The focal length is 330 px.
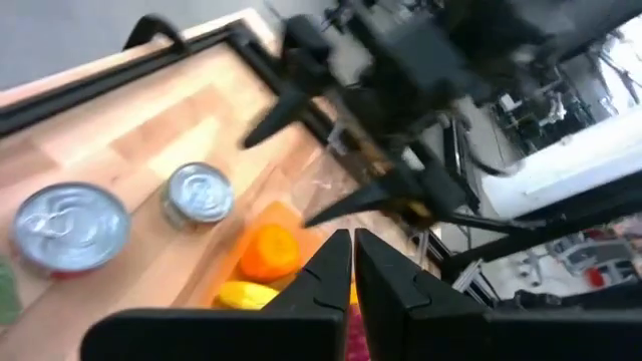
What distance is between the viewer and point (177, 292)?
13.83 inches

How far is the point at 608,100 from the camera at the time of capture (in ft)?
12.773

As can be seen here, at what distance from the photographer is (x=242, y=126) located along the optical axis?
551 millimetres

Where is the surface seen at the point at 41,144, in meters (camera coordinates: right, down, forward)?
(-0.284, -0.039, 0.324)

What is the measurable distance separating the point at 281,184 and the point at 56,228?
12.49 inches

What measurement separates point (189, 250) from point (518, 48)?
37.4cm

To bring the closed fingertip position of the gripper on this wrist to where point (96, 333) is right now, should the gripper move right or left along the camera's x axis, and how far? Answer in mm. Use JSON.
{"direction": "left", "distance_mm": 35}

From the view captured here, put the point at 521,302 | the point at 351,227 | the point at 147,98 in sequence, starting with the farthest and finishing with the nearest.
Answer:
the point at 521,302 > the point at 351,227 > the point at 147,98

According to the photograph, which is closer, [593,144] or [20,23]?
[20,23]

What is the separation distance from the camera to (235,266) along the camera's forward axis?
414 mm

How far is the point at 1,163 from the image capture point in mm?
295

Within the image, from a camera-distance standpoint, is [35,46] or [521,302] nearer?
[521,302]

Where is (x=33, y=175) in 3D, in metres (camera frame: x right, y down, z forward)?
(-0.278, -0.007, 0.307)

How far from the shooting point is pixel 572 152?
3.939 metres

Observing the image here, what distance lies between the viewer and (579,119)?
13.466 feet

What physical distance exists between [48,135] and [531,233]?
0.831 metres

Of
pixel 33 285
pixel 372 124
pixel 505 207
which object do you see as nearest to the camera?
pixel 372 124

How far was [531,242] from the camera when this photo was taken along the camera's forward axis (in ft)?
2.301

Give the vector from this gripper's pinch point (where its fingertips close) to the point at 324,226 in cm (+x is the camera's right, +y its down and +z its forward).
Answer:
(-0.9, 5.5, 46.1)

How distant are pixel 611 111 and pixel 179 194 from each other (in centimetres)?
511.3

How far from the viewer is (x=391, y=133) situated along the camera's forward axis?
241mm

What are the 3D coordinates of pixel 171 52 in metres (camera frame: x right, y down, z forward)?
(-0.238, -0.204, 0.502)

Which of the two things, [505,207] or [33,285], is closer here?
[33,285]

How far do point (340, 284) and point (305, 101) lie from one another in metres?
0.198

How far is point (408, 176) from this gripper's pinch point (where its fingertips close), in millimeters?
123

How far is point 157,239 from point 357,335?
0.959ft

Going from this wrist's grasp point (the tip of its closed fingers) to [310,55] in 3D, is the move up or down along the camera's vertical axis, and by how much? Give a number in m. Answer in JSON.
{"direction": "up", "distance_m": 0.110}
